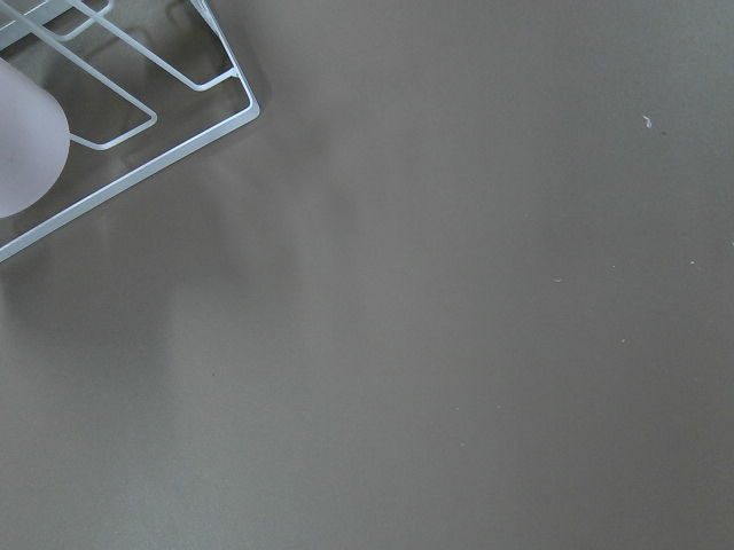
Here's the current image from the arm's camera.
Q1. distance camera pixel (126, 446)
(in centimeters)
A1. About 33.5 cm

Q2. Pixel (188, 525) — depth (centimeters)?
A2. About 32.8 cm

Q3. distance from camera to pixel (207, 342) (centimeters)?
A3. About 33.2 cm

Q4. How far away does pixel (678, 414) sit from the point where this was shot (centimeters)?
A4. About 30.2 cm

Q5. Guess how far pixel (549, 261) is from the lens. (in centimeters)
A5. About 31.3 cm

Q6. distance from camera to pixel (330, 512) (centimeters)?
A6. About 31.9 cm

